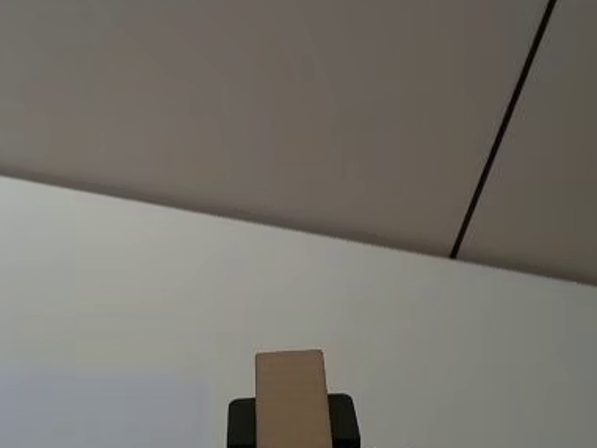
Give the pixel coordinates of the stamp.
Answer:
(296, 445)

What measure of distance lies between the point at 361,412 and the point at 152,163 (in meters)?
0.24

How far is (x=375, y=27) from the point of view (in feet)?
1.34

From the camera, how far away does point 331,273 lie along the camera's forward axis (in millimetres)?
445

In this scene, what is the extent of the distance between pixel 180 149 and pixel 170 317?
0.13 meters

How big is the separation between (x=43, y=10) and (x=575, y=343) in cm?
43.9

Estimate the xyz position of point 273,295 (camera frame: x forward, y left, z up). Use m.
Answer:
(0.422, 0.017, -0.049)

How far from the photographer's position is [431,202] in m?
0.47

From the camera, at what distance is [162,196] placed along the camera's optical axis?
482 millimetres

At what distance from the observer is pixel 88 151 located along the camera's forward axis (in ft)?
1.53

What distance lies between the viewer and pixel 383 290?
0.44 metres

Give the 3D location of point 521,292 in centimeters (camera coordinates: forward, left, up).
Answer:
(46.8, -16.8, -5.2)

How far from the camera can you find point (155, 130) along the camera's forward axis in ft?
1.49

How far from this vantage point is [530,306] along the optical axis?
459 millimetres

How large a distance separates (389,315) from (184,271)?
14.6 cm
